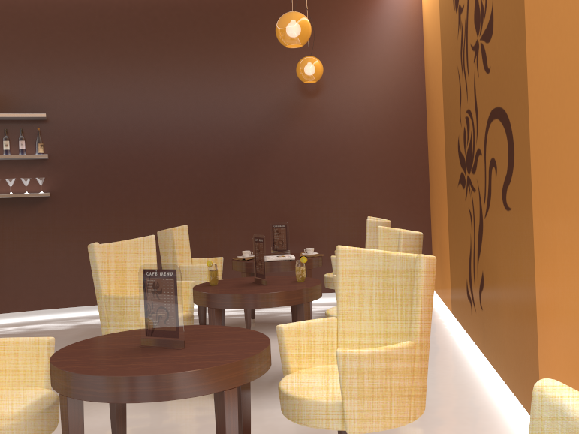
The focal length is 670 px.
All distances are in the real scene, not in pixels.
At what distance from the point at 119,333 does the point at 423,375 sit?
53.7 inches

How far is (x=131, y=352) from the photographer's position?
2640 mm

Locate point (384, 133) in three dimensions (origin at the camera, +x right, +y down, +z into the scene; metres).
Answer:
(1.11, -0.98, 7.77)

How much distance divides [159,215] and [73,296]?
4.38ft

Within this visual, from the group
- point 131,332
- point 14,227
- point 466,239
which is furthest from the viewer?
point 14,227

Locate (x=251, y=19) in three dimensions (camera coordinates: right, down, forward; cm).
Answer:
(-45, -233, 780)

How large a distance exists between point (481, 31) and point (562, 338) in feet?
7.23

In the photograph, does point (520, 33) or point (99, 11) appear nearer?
point (520, 33)

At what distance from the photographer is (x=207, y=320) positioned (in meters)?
6.96

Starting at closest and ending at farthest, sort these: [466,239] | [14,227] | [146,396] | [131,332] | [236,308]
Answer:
[146,396]
[131,332]
[236,308]
[466,239]
[14,227]

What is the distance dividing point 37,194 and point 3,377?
4.57 meters

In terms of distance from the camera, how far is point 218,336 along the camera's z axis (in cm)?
286

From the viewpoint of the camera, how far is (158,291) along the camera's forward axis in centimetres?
271

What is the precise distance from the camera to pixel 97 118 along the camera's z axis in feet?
25.1

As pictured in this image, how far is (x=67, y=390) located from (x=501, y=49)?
2.81 m

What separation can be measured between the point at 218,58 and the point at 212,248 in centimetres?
223

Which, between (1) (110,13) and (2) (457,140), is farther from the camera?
(1) (110,13)

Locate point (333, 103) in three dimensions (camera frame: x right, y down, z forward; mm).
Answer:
(521, -1338, 7799)

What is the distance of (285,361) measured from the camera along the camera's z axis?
10.0ft

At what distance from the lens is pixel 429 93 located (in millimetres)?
7278

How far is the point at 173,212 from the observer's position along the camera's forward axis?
782 cm

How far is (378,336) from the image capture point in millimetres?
3127

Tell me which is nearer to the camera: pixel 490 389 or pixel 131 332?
pixel 131 332
